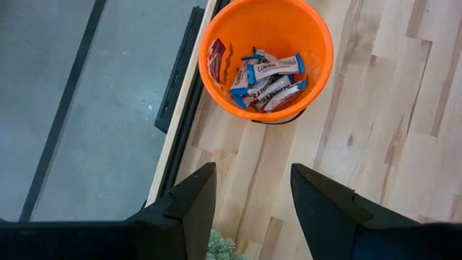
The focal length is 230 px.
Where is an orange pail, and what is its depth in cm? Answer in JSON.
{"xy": [326, 43], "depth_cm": 28.4}
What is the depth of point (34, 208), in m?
1.428
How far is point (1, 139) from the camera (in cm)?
150.0
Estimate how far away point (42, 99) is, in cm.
147.4
